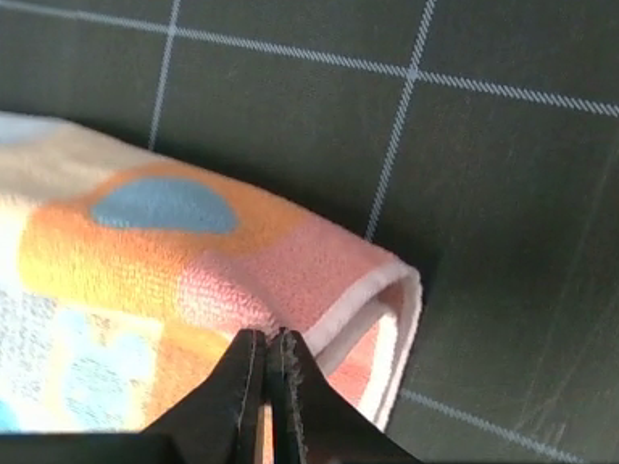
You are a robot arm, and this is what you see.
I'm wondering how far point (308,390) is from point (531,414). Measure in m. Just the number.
0.131
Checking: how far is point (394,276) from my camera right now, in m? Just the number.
0.173
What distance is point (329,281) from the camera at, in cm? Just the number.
16.5
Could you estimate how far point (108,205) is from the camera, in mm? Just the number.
198
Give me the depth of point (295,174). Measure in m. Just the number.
0.240
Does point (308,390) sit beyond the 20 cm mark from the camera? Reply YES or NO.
NO
